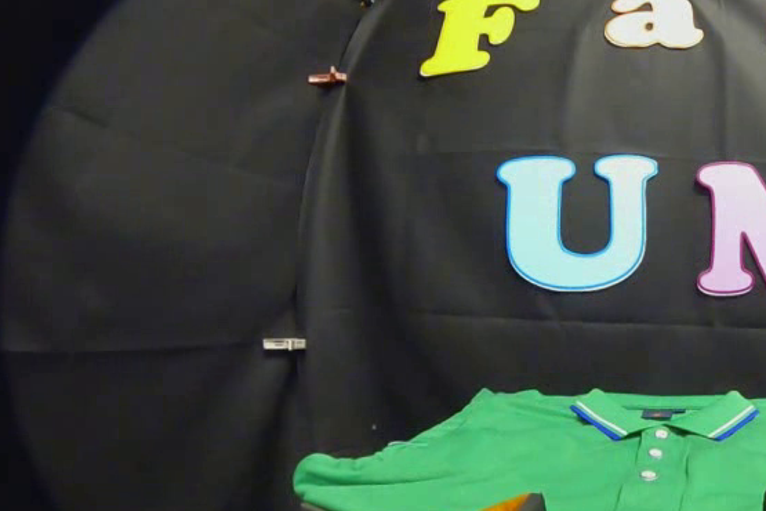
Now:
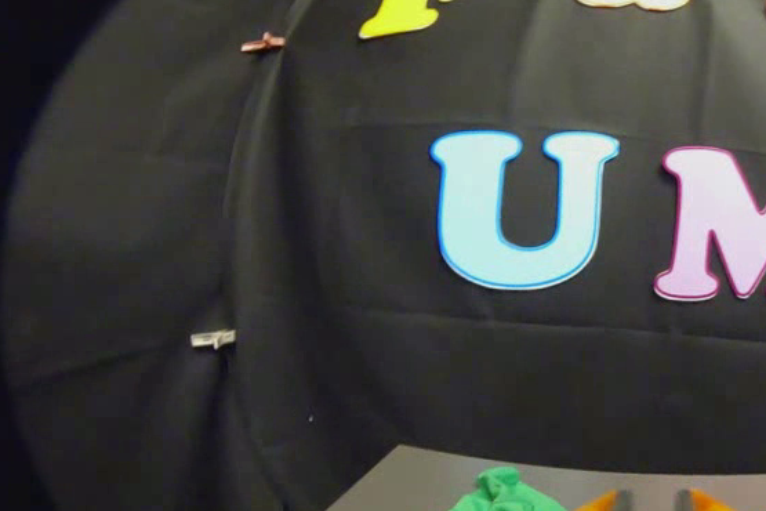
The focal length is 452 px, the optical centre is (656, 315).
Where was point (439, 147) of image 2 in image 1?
[504, 171]
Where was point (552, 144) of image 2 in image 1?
[601, 166]
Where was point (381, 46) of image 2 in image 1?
[441, 83]
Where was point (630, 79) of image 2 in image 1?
[661, 109]
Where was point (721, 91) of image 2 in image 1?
[739, 114]
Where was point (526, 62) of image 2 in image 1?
[572, 98]
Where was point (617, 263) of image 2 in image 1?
[664, 265]
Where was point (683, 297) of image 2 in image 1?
[724, 292]
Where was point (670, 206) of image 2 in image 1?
[705, 214]
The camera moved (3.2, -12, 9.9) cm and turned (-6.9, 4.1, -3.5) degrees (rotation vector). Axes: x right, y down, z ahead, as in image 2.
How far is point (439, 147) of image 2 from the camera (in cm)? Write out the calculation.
In image 1: (504, 171)
Lens distortion: too large to triangulate
Depth ≈ 68.8 cm
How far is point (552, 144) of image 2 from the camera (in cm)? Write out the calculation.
In image 1: (601, 166)
Lens distortion: too large to triangulate
Depth ≈ 71.7 cm
